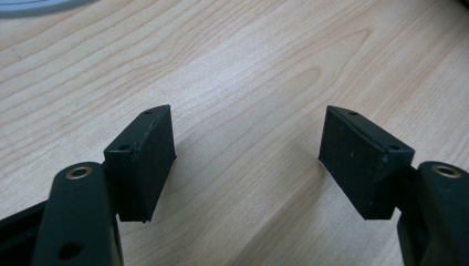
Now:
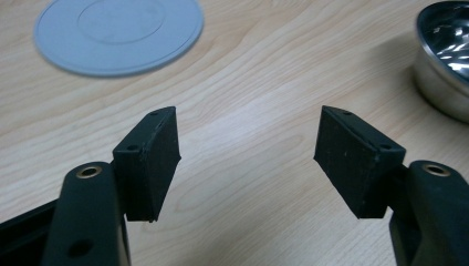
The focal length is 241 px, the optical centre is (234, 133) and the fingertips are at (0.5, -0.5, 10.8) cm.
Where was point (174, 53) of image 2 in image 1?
out of view
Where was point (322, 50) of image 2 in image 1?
out of view
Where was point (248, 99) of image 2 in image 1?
[236, 27]
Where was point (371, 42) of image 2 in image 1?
out of view
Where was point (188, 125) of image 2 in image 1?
[155, 71]
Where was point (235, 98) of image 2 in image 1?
[217, 27]
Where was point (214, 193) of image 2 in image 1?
[206, 162]
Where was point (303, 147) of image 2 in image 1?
[323, 84]
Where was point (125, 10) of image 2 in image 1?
out of view
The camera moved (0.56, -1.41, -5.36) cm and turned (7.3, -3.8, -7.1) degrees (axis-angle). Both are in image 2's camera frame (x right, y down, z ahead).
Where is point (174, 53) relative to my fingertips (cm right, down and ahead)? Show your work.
In image 1: out of view, so can't triangulate
Depth by eye ≈ 21.9 cm
Right of the camera = (x - centre x) * depth / focal length = (174 - 234) * 21.9 / 241 = -5.5 cm
Down from the camera = (y - centre y) * depth / focal length = (53 - 133) * 21.9 / 241 = -7.3 cm
Offset = (right, down, depth) - fingertips = (-5.5, -7.3, 21.9) - (0.5, -0.5, 10.8) = (-6.0, -6.8, 11.1) cm
Is that point where the fingertips would close? no
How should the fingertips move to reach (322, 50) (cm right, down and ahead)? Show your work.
In image 1: out of view, so can't triangulate
Depth by eye ≈ 24.0 cm
Right of the camera = (x - centre x) * depth / focal length = (322 - 234) * 24.0 / 241 = 8.8 cm
Down from the camera = (y - centre y) * depth / focal length = (50 - 133) * 24.0 / 241 = -8.3 cm
Offset = (right, down, depth) - fingertips = (8.8, -8.3, 24.0) - (0.5, -0.5, 10.8) = (8.3, -7.8, 13.2) cm
Is that point where the fingertips would close? no
